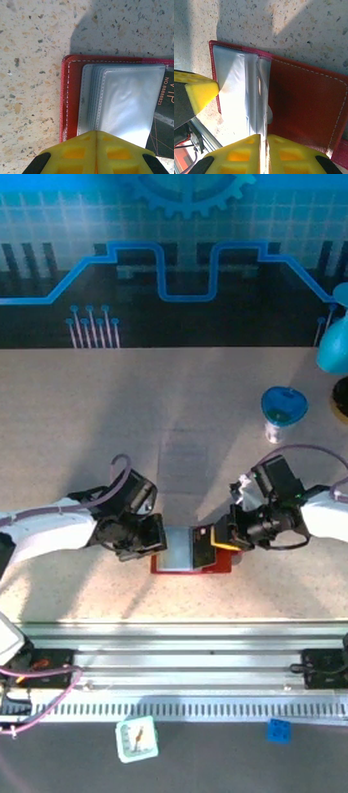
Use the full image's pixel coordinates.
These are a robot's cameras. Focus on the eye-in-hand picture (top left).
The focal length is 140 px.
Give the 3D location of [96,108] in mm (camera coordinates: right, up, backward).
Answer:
(6, -13, -83)

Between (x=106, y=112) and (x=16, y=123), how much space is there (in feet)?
0.17

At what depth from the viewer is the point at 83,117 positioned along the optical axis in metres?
0.09

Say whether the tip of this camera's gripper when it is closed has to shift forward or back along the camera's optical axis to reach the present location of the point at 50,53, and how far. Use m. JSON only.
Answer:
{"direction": "back", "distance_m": 0.018}

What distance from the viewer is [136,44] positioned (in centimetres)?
9.7

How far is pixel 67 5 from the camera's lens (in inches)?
2.76

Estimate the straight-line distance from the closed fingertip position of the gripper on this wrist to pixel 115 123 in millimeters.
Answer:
16

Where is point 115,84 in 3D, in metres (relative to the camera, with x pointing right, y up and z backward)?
(0.017, 0.001, -0.083)

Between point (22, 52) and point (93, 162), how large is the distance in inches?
2.34

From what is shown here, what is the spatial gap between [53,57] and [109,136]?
5.4 cm

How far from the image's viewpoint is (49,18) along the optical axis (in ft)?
0.23

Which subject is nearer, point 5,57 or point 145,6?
point 5,57

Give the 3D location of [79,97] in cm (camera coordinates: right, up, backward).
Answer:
(-0.5, -0.6, -8.6)

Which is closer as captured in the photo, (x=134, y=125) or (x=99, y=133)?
(x=99, y=133)

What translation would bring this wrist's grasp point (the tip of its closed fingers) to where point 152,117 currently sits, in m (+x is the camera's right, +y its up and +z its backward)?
(0.048, 0.010, -0.020)

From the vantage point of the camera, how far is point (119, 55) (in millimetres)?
94

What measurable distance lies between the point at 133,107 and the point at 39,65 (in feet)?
0.22

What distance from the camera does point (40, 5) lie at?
0.07 m

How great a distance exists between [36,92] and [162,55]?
100 mm

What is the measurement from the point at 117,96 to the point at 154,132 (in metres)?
0.06

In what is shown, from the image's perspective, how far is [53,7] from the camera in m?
0.07

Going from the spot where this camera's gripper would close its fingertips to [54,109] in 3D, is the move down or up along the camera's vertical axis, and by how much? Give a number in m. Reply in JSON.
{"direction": "up", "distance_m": 0.020}

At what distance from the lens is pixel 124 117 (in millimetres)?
96

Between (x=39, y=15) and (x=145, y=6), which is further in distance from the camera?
(x=145, y=6)

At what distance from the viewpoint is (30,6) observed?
0.06 metres
